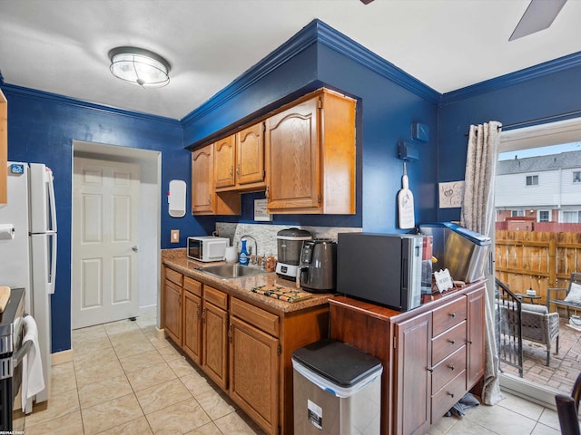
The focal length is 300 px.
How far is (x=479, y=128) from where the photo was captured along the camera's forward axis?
2371 mm

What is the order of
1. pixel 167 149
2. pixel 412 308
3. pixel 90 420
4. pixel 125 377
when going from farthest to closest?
pixel 167 149 > pixel 125 377 > pixel 90 420 > pixel 412 308

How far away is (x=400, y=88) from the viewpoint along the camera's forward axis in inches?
91.4

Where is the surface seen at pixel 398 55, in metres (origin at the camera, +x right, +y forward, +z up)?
(0.73, 2.03, 1.10)

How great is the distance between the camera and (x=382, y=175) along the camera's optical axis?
2.16 m

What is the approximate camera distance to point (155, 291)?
439cm

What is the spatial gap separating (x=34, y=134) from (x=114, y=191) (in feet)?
4.10

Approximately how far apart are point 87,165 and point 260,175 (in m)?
2.62

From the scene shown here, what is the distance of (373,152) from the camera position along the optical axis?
209cm

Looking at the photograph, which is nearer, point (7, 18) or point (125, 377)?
point (7, 18)

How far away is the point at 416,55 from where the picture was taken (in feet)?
6.64

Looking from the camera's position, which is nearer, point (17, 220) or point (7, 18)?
point (7, 18)

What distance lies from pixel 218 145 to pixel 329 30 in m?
1.63

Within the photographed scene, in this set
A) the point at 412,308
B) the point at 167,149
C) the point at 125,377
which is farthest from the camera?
the point at 167,149

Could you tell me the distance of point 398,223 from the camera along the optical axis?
2.29 m

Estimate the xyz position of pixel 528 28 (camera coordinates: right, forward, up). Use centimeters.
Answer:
(129, 162, 102)

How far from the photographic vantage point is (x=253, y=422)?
2.00 m

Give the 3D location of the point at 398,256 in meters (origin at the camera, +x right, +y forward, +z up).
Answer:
(0.57, 1.58, -0.20)

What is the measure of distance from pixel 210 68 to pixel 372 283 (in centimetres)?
190

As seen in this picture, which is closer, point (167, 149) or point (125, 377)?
point (125, 377)

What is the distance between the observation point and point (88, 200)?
12.2ft

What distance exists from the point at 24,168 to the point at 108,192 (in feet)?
5.92

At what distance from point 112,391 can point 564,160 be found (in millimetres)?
3929
